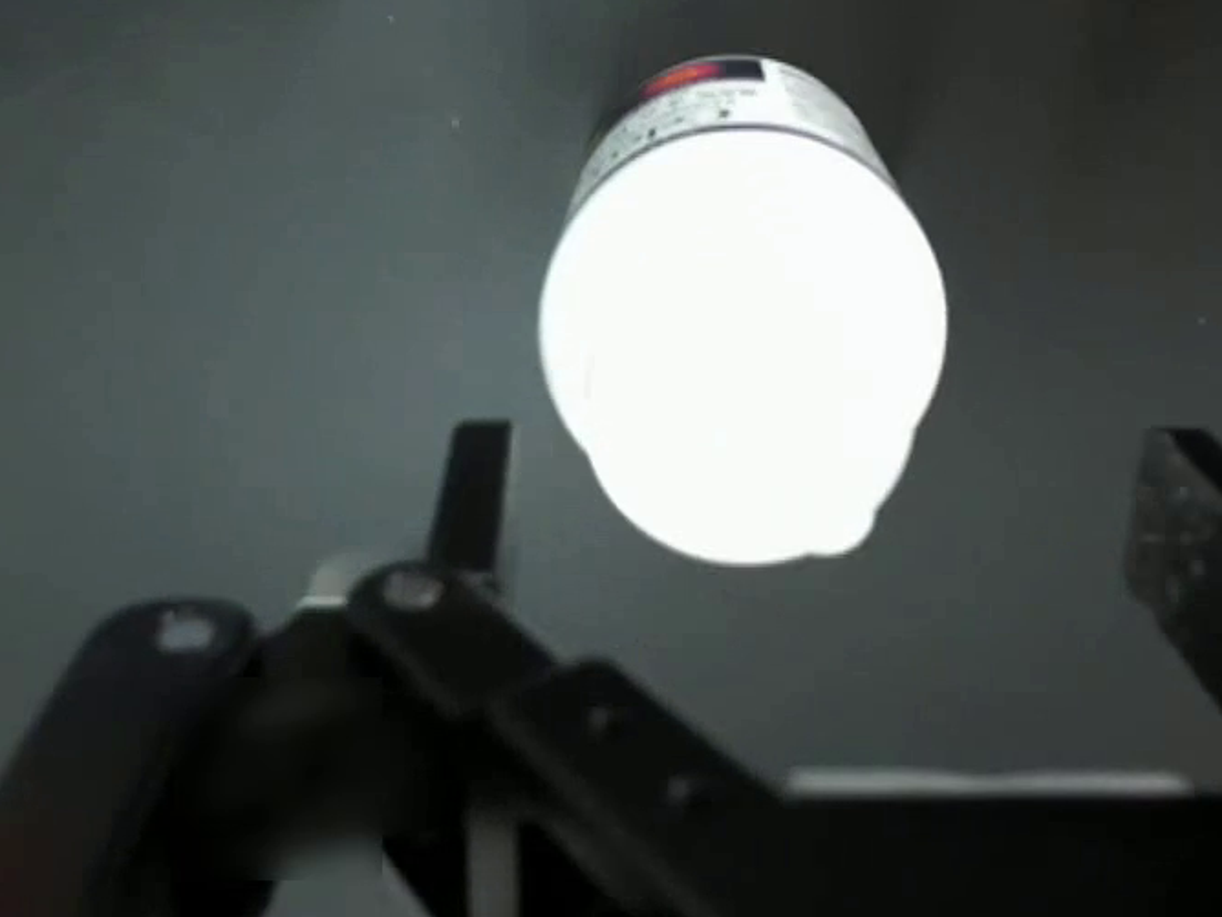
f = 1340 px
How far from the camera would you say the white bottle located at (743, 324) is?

6.5 in

